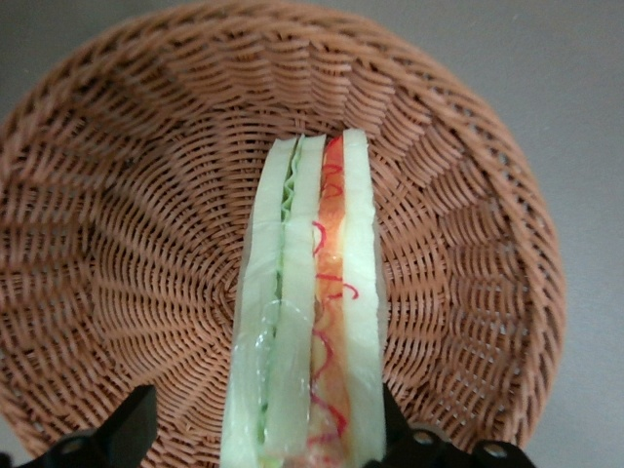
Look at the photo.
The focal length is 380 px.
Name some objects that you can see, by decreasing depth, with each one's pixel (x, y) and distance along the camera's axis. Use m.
- brown wicker basket: [130, 174]; 0.213 m
- wrapped sandwich: [304, 389]; 0.115 m

